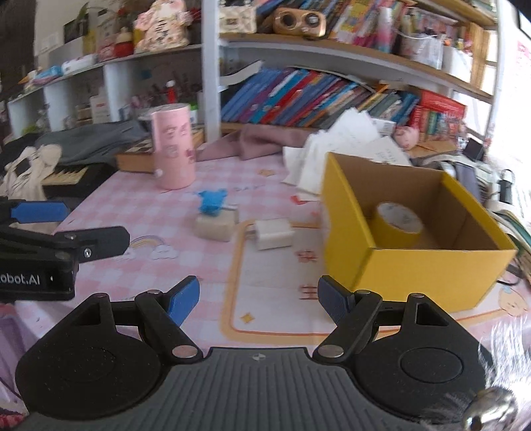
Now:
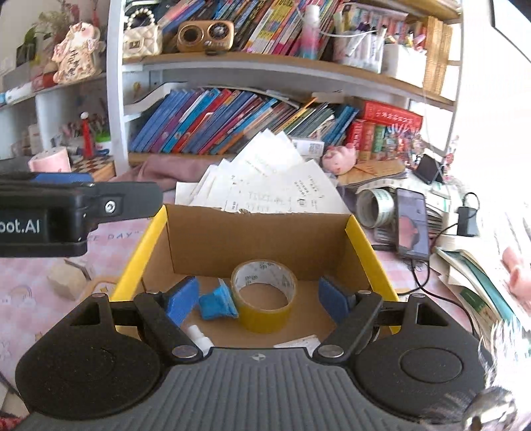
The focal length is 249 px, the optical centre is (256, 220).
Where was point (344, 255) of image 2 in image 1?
[441, 200]
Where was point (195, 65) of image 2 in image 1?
[283, 47]
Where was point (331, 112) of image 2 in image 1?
[398, 97]
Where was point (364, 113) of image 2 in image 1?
[422, 101]
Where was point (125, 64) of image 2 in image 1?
[220, 38]
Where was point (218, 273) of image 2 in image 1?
hidden
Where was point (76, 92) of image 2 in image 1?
[140, 65]
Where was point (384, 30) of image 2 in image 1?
[442, 35]
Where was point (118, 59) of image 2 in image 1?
[215, 33]
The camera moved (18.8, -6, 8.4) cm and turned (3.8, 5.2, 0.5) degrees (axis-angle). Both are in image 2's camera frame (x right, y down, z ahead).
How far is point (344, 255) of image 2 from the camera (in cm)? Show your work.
In image 1: (441, 200)
Lens distortion: too large to triangulate
Estimated depth ≈ 30.3 cm
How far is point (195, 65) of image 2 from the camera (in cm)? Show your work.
In image 1: (283, 47)
Lens distortion: too large to triangulate
Estimated depth ≈ 57.6 cm
